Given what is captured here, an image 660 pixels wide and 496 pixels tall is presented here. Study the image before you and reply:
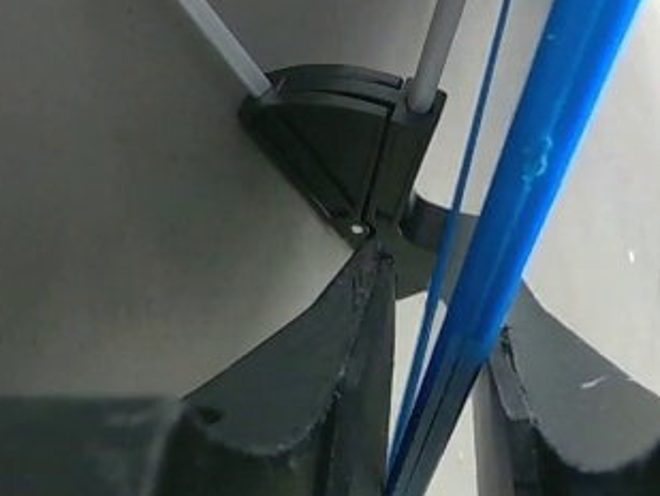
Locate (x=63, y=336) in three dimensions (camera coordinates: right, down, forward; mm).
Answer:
(-43, 14, 144)

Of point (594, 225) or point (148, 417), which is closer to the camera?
point (148, 417)

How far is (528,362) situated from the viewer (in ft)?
0.307

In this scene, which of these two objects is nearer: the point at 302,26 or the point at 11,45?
the point at 11,45

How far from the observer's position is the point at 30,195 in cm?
14.1

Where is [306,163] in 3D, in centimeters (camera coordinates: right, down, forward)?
(-0.5, -1.9, 18.7)

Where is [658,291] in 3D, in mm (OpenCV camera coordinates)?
(173, 23, 427)

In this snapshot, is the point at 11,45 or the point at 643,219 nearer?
the point at 11,45

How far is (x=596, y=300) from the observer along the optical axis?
0.349m

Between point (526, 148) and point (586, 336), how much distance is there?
0.895 ft

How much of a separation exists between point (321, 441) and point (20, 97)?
9.4 centimetres

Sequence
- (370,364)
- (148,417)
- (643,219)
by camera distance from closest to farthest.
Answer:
1. (148,417)
2. (370,364)
3. (643,219)

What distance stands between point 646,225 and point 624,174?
0.114 feet

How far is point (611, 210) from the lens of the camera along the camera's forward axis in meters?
0.381

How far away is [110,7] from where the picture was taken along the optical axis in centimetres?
15.7

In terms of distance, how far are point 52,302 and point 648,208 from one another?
358mm

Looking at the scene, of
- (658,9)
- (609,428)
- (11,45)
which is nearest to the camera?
(609,428)

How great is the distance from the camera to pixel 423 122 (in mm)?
170

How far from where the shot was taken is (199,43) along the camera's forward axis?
175mm

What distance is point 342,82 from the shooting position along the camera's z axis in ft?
0.566

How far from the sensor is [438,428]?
0.375 ft

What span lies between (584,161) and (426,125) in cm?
21.0

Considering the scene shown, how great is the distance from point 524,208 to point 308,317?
37 millimetres
